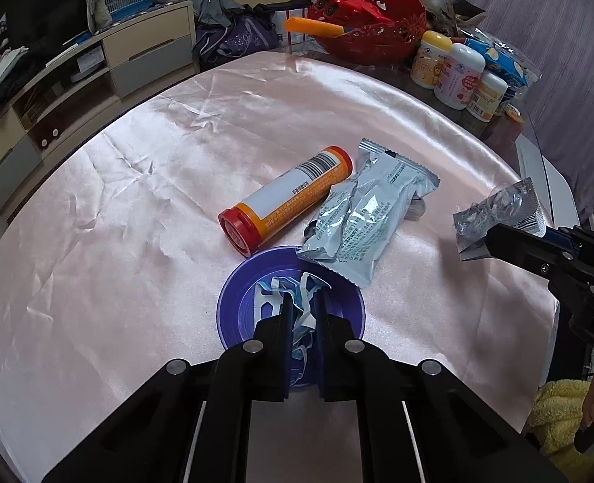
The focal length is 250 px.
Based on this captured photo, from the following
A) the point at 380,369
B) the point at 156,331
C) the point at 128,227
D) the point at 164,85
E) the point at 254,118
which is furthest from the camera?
the point at 164,85

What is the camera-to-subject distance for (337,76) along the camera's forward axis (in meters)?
0.25

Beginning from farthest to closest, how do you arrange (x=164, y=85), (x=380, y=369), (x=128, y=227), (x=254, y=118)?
(x=164, y=85) > (x=254, y=118) > (x=128, y=227) > (x=380, y=369)

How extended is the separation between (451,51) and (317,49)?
0.23 m

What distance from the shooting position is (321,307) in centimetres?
10.6

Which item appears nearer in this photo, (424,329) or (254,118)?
(424,329)

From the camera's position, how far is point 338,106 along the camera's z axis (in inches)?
9.25

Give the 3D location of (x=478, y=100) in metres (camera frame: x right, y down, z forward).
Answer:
(0.286, -0.222, 0.266)

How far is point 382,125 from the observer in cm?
22.4

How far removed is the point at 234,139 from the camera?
0.20m

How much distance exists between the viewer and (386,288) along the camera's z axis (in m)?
0.14

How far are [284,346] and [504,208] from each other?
129 mm

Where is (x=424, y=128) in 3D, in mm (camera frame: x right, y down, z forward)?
(136, -120, 220)

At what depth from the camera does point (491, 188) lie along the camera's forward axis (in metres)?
0.19

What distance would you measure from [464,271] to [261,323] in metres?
0.15

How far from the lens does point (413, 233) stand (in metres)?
0.16

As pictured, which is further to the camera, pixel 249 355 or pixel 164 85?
pixel 164 85

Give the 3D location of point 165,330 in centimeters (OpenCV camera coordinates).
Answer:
(-7.7, 5.2, 12.3)

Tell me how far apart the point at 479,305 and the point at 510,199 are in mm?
82

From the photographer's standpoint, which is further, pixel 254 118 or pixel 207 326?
pixel 254 118

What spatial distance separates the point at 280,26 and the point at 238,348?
5.421ft

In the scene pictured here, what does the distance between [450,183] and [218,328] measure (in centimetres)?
21.9

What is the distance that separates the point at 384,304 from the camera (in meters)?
0.14
